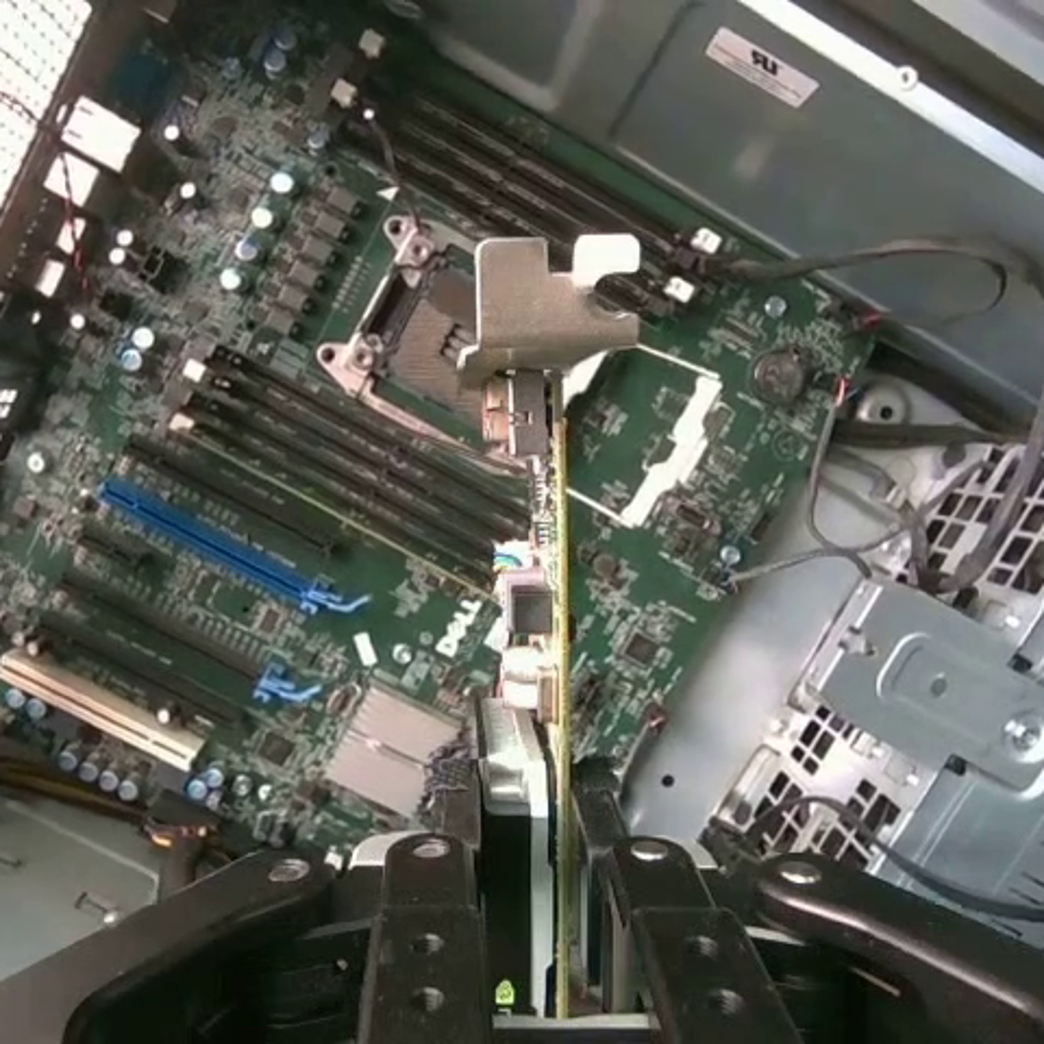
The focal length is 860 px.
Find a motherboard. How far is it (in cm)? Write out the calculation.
Position in the image: (229, 592)
Edge pixels: (173, 791), (546, 124)
Size in the image = sqrt((546 - 173)**2 + (791 - 124)**2) = 764 px
Real size ~ 30.8 cm
Depth = focal length * real size / size in the image = 860 * 30.8 / 764 = 34.7 cm
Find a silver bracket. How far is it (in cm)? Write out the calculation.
Position in the image: (905, 668)
Edge pixels: (911, 755), (985, 629)
Size in the image = sqrt((985 - 911)**2 + (755 - 629)**2) = 146 px
Real size ~ 4.8 cm
Depth = focal length * real size / size in the image = 860 * 4.8 / 146 = 28.3 cm
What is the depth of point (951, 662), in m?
0.279
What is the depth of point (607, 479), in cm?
34.8
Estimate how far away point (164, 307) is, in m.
0.334
